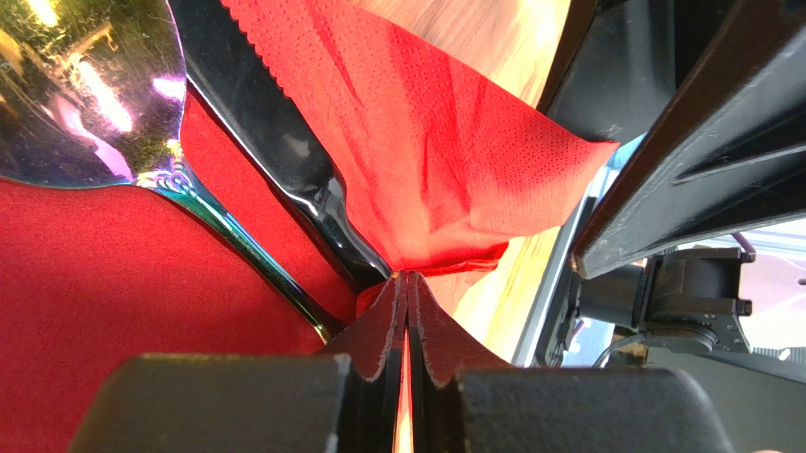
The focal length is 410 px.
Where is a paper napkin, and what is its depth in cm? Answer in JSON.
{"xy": [425, 160], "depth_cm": 14.1}
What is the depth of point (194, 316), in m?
0.10
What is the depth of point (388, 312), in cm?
10.2
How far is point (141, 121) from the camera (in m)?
0.08
